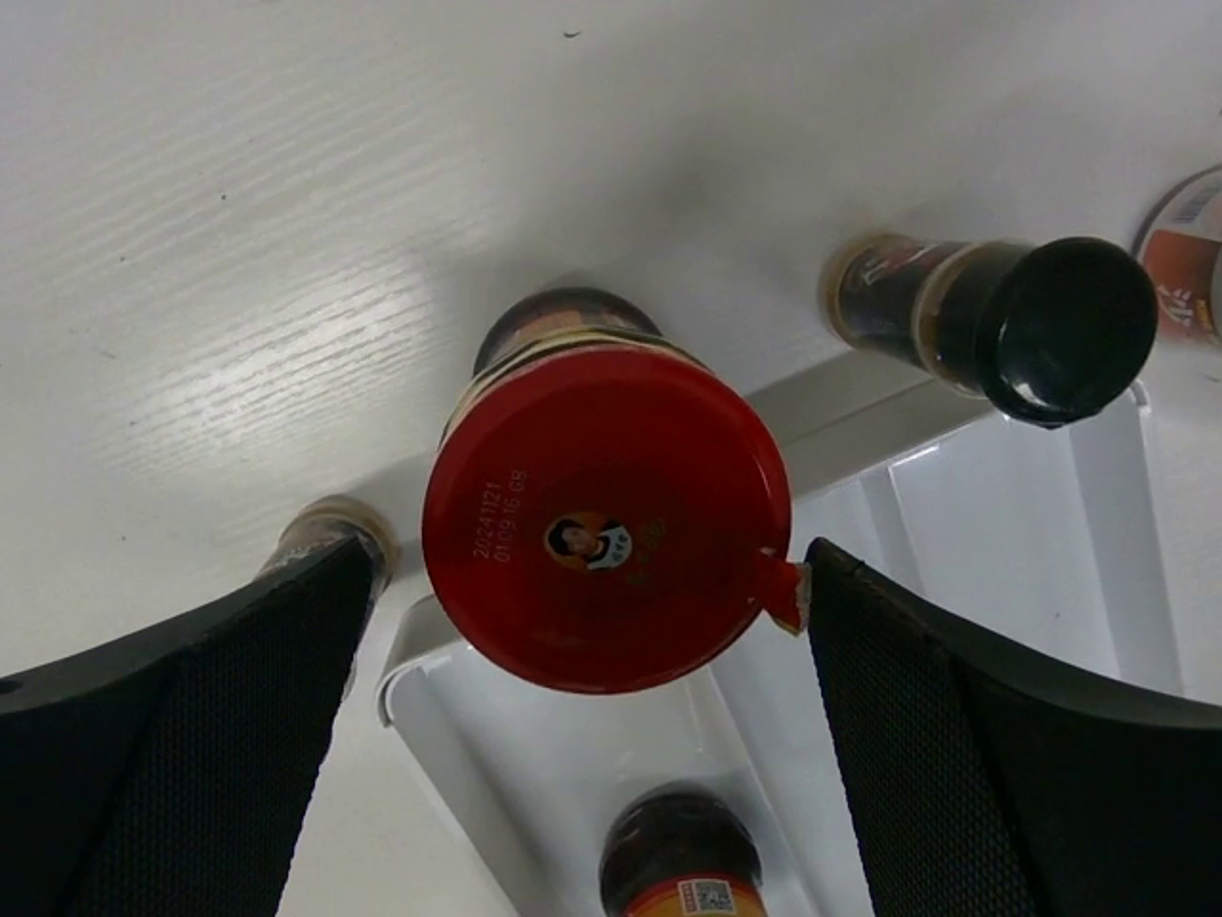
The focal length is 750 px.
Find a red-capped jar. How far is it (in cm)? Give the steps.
Pixel: (608, 497)
Opposite edges: (424, 507), (783, 470)
Size in the image = sqrt((783 - 424)**2 + (507 - 470)**2) = 361 px
True size ~ 6.2 cm
Distance from the camera = focal length * true size / size in the image = 750 * 6.2 / 361 = 12.9 cm
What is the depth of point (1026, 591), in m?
0.297
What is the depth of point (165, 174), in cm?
22.6
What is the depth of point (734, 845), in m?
0.289
